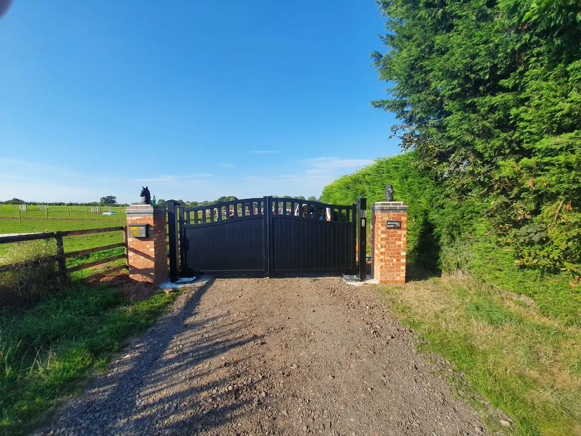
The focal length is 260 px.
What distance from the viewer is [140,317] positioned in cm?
360

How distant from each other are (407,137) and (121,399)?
24.0 ft

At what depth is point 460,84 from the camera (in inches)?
201

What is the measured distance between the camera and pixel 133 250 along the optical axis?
507 cm

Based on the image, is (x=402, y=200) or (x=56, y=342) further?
(x=402, y=200)

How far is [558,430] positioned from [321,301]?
295 centimetres

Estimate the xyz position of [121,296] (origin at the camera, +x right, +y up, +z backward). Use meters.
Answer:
(-2.84, -1.32, -4.30)

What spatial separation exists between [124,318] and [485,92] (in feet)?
24.4

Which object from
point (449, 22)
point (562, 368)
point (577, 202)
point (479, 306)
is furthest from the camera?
point (449, 22)

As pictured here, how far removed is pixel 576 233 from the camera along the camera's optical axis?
307 centimetres

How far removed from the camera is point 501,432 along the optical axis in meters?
1.85

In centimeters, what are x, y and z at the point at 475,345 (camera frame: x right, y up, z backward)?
(212, -147, -293)

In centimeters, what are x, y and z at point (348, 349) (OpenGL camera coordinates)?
(68, -153, -297)

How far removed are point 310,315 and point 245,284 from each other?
6.14 ft

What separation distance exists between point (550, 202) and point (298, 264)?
422 cm

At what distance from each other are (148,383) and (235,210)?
366 centimetres

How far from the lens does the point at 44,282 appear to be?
3.90 m

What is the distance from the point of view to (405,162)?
21.4 ft

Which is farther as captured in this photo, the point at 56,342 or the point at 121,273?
the point at 121,273

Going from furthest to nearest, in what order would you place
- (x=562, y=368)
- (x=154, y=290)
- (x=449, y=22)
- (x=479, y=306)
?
1. (x=449, y=22)
2. (x=154, y=290)
3. (x=479, y=306)
4. (x=562, y=368)

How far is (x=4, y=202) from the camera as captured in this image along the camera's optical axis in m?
61.4

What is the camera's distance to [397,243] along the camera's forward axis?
17.3 feet

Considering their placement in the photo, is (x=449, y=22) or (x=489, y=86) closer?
(x=489, y=86)
